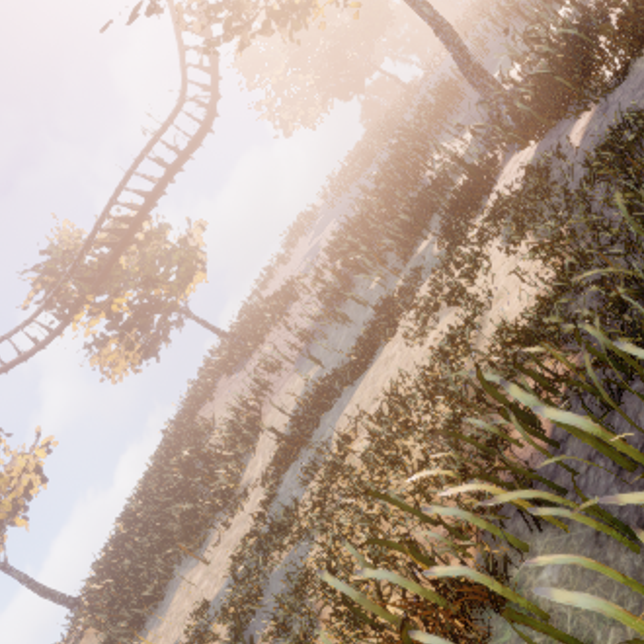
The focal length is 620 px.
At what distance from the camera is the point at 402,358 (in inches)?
523

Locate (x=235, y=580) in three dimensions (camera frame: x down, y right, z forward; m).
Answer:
(5.79, -1.82, 15.13)

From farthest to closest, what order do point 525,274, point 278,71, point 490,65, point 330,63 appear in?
1. point 278,71
2. point 330,63
3. point 490,65
4. point 525,274

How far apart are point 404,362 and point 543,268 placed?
5032 mm

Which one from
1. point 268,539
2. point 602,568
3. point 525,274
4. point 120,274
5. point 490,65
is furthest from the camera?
point 120,274

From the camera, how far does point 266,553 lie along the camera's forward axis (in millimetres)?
14614

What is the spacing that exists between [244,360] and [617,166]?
96.1 feet

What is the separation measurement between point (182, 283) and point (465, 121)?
706 inches

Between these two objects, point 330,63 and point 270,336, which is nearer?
point 270,336

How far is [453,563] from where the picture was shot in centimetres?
625

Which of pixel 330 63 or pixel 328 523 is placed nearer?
pixel 328 523

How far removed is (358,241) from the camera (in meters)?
25.1

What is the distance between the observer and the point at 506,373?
7220 mm

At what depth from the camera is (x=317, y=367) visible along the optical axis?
70.5 ft

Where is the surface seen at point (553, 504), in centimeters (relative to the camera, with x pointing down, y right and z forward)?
(144, 186, 489)

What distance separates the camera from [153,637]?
20815 millimetres

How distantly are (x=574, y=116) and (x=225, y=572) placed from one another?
13986mm

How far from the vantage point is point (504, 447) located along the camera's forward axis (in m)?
6.55

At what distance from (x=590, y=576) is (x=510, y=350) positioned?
403 cm

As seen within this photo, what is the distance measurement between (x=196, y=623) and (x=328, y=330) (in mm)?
10074

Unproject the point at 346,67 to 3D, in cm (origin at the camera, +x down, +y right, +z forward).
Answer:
(-1975, 208, 4685)

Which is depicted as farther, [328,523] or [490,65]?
[490,65]

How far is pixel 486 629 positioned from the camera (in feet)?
16.6
